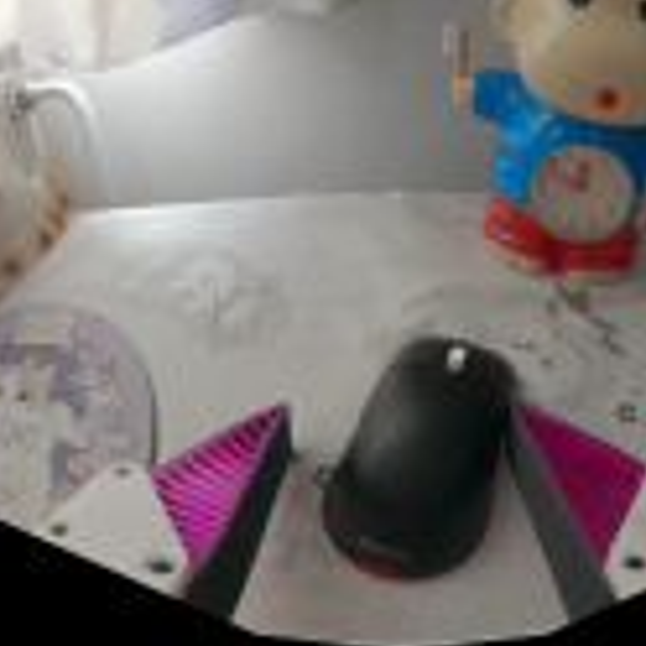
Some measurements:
(1) Need depth of the point at (502, 117) from the camera. No need to be exact. Tell me briefly.
Solution: Depth: 25 cm.
(2) Let me know the depth of the point at (164, 184). No need to be exact. Tell me briefly.
Solution: It's roughly 66 cm from the lens.
(3) So how far away from us is the point at (54, 148) in this picture? No need to be exact. Tell me briefly.
Solution: The point at (54, 148) sits about 56 cm away.
(4) Which of the two, the point at (210, 190) or the point at (117, 257), is further from the camera? Tell me briefly.
Solution: That's the point at (210, 190).
(5) Say how far the point at (210, 190) is from the point at (502, 117). No need to be exact. Tell me briefly.
Solution: Around 50 cm, point to point.
(6) Find which of the point at (544, 502) and the point at (533, 372) lies farther from the camera. Tell me briefly.
Solution: The point at (533, 372).
(7) What's the 3D distance the point at (544, 502) to the point at (164, 184)? No need to be exact. Tell me briefly.
Solution: About 68 cm, straight-line.
